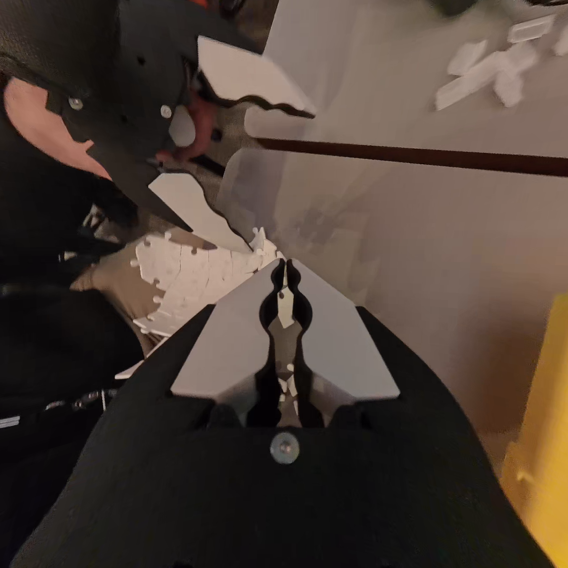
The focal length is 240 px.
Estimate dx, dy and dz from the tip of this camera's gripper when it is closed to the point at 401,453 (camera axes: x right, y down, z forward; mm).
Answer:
(24, 50, -103)

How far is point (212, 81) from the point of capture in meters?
0.148

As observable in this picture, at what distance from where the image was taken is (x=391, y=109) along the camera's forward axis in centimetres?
16.9

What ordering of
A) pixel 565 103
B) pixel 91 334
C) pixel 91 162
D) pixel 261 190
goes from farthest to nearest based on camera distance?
pixel 91 334
pixel 261 190
pixel 91 162
pixel 565 103

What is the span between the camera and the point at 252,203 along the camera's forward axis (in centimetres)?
23.0

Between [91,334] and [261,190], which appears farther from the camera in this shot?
[91,334]

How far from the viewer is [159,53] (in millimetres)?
129

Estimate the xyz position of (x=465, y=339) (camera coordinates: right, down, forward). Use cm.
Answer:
(9.8, 3.0, 12.8)

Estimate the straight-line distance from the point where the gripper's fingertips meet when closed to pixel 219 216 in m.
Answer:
0.068

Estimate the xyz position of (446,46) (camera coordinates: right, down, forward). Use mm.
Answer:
(103, -151, 152)

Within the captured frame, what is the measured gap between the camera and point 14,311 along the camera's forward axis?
1.015 feet

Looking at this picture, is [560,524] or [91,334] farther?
[91,334]

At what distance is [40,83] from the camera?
7.2 centimetres

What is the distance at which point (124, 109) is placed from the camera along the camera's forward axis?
5.21 inches

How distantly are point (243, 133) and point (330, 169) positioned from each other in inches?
51.90

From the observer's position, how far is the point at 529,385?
113mm

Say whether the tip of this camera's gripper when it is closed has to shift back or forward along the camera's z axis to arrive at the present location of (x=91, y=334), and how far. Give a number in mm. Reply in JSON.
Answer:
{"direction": "forward", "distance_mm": 198}

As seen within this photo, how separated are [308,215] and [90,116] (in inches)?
5.66

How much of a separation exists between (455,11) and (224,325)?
0.227 meters

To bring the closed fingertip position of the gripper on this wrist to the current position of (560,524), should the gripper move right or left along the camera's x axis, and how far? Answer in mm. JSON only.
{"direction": "right", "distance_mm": 82}

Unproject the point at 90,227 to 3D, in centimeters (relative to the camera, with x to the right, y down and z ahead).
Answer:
(-153.9, -45.2, 190.0)

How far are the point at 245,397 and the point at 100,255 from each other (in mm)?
650

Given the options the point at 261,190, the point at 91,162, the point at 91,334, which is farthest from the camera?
the point at 91,334

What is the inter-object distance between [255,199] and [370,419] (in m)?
0.209

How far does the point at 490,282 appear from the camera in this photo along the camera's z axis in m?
0.124

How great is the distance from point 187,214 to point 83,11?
113mm

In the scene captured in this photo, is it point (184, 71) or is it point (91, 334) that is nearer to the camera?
point (184, 71)
